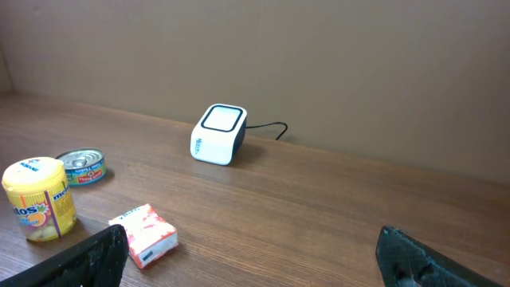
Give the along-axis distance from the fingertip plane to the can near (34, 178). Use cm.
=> 17 cm
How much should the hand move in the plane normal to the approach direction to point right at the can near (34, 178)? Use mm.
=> left: 249 mm and down: 87 mm
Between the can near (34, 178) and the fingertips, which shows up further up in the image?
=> the can near (34, 178)
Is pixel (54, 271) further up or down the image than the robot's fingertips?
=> down
